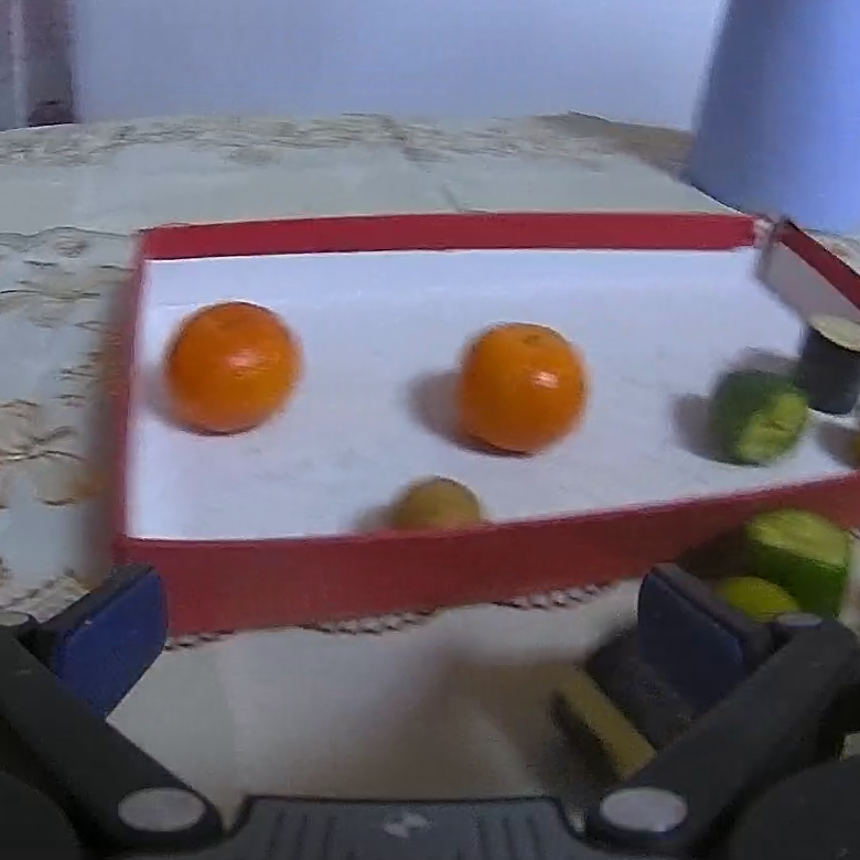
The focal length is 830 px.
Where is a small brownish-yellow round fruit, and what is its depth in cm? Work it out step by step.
Location: (436, 504)
Endpoints: (395, 503), (479, 503)
Apparent size = 479 − 395 = 84 px
True size ≈ 2.2 cm
Distance from the camera = focal length × true size ÷ apparent size = 830 × 2.2 ÷ 84 = 21.7 cm
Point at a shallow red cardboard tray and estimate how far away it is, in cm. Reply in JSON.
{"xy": [227, 579], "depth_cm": 18.2}
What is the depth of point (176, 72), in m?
1.176
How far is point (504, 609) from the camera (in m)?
0.210
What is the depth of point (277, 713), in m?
0.175
